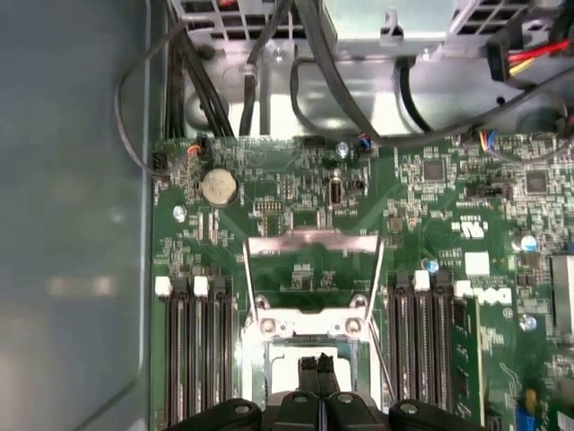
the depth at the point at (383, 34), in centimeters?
12.7 cm

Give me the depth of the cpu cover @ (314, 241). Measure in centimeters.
20.1 cm

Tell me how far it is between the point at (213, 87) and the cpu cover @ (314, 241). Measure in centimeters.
11.4 cm

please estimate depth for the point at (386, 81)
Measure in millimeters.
222 mm

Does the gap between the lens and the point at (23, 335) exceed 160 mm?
nope

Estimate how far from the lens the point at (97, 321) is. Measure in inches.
6.0 in

